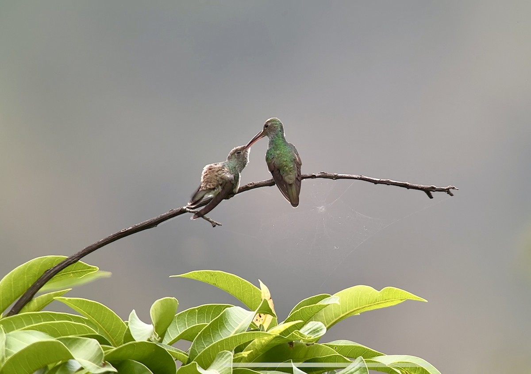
the bare branch near (213, 222) measured length: 37.8 cm
3D dist the bare branch near (213, 222) to the green leaf near (361, 302): 14.3 cm
